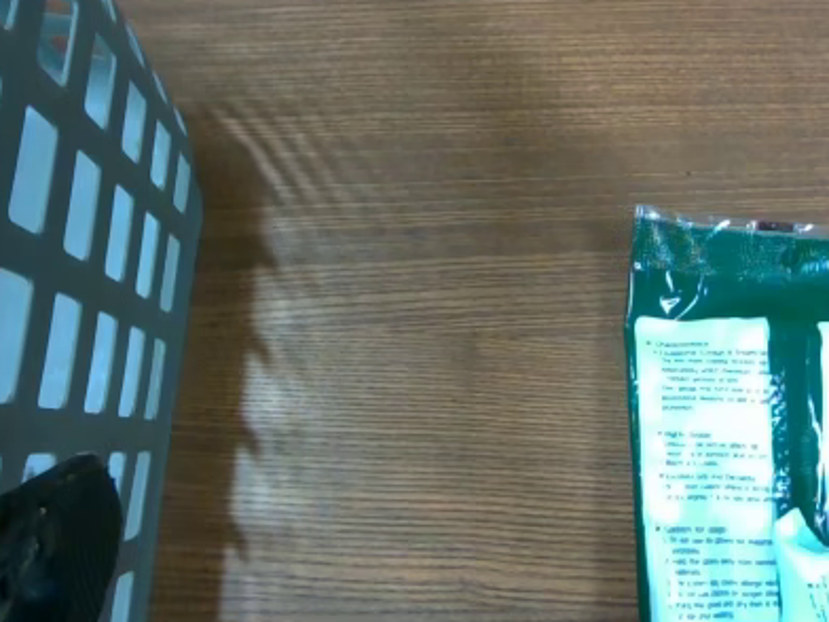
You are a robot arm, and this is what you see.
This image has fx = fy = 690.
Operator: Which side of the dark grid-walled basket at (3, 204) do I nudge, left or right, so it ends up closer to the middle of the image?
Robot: left
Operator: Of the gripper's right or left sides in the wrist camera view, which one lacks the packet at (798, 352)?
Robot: left
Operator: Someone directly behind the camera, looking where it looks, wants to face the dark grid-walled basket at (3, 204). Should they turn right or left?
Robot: left
